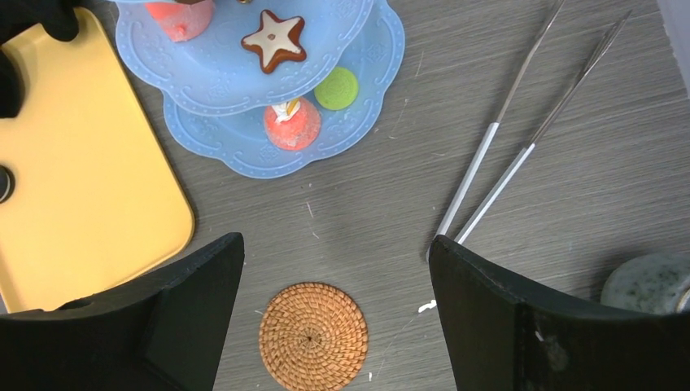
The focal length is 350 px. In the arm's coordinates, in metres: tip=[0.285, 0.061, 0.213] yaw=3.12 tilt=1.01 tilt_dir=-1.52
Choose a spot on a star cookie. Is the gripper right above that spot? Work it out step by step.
Star cookie: pixel (272, 42)
Going straight down, the gripper lands at: (360, 245)
Error right in the image ≈ -0.056 m
Error up in the image ≈ 0.146 m
Image right, in the arm's axes = (cos(yaw), sin(yaw)) = (cos(3.12), sin(3.12)) = (-1.000, 0.022)
Image up, in the arm's axes = (-sin(yaw), cos(yaw)) = (-0.022, -1.000)
Move = error right × image right + error up × image up = -0.056 × (-1.000, 0.022) + 0.146 × (-0.022, -1.000) = (0.053, -0.147) m
Goal = tip + move = (0.285, 0.061) + (0.053, -0.147) = (0.338, -0.086) m
Distance to move = √(0.053² + (-0.147)²) = 0.156 m
Lined up (within 0.02 m)? 0.156 ≥ 0.02, so no
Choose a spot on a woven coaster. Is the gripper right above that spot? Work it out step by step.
Woven coaster: pixel (312, 330)
Going straight down, the gripper lands at: (360, 245)
Error right in the image ≈ -0.046 m
Error up in the image ≈ -0.080 m
Image right, in the arm's axes = (cos(yaw), sin(yaw)) = (cos(3.12), sin(3.12)) = (-1.000, 0.022)
Image up, in the arm's axes = (-sin(yaw), cos(yaw)) = (-0.022, -1.000)
Move = error right × image right + error up × image up = -0.046 × (-1.000, 0.022) + (-0.080) × (-0.022, -1.000) = (0.048, 0.079) m
Goal = tip + move = (0.285, 0.061) + (0.048, 0.079) = (0.333, 0.140) m
Distance to move = √(0.048² + 0.079²) = 0.092 m
Lined up (within 0.02 m)? 0.092 ≥ 0.02, so no
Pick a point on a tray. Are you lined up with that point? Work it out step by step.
Tray: pixel (204, 69)
Going straight down, the gripper lands at: (360, 245)
Error right in the image ≈ -0.111 m
Error up in the image ≈ 0.133 m
Image right, in the arm's axes = (cos(yaw), sin(yaw)) = (cos(3.12), sin(3.12)) = (-1.000, 0.022)
Image up, in the arm's axes = (-sin(yaw), cos(yaw)) = (-0.022, -1.000)
Move = error right × image right + error up × image up = -0.111 × (-1.000, 0.022) + 0.133 × (-0.022, -1.000) = (0.108, -0.135) m
Goal = tip + move = (0.285, 0.061) + (0.108, -0.135) = (0.393, -0.074) m
Distance to move = √(0.108² + (-0.135)²) = 0.173 m
Lined up (within 0.02 m)? 0.173 ≥ 0.02, so no
